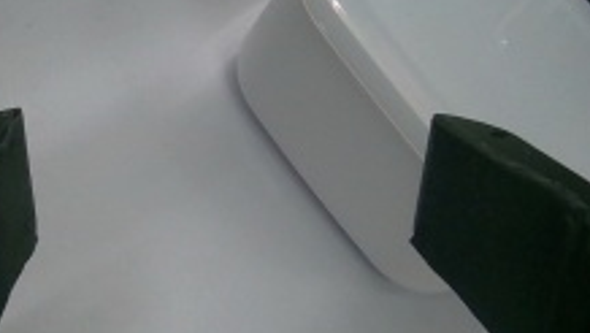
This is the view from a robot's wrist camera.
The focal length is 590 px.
Of the two, the white lidded plastic container at x=458, y=71 and the surface at x=423, y=223, the one nearest the camera is the surface at x=423, y=223.
Of the two, the surface at x=150, y=33 and the surface at x=58, y=247, the one nearest the camera is the surface at x=58, y=247.
Of the two, the surface at x=228, y=144 and the surface at x=472, y=198, the one nearest the camera is the surface at x=472, y=198.
Measured from the camera, the surface at x=564, y=139 is 19.7 cm away.
The 3D distance between the white lidded plastic container at x=458, y=71 and the surface at x=564, y=139 comes to 4.2 cm.
